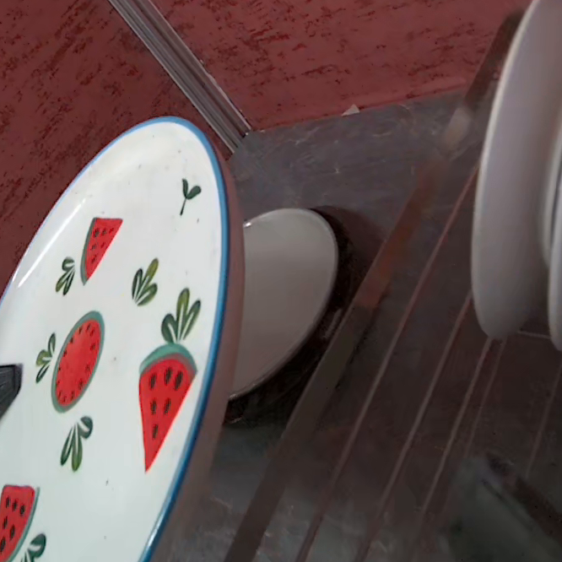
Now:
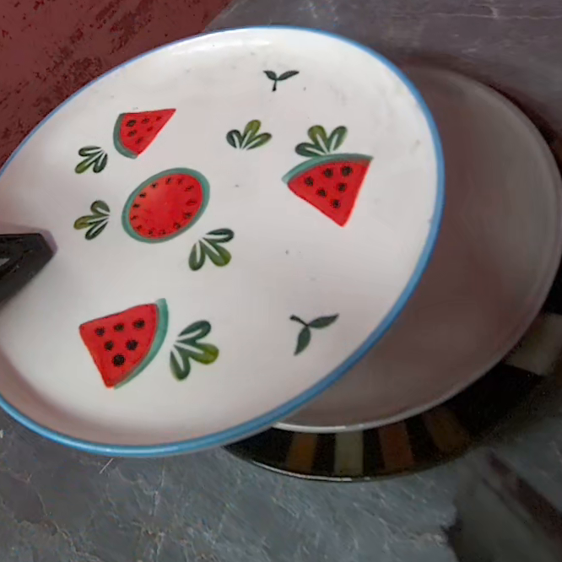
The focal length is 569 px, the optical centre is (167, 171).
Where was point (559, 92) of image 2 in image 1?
[361, 206]
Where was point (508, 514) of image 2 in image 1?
on the gripper
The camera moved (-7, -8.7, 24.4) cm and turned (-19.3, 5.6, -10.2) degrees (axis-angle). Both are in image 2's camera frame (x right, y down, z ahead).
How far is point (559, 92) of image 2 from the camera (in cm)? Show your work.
In image 1: (361, 206)
Lens distortion: small
Corrected for the turn = (361, 206) rotated by (19.3, -5.6, 10.2) degrees = (313, 43)
Disparity in x = 313 - 559 = -246 px
Pixels from centre = 313 - 167 = 146 px
Depth = (focal length · move right - pixels from centre · move ahead) / disparity = (569 · (-7) - 146 · 24.4) / (-246) = (-3983 - 3562.4) / (-246) = -7545.4 / (-246) = 30.7 cm
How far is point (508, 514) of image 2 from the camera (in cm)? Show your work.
In image 1: it moves with the camera, so can't triangulate
Estimated depth ≈ 8.1 cm
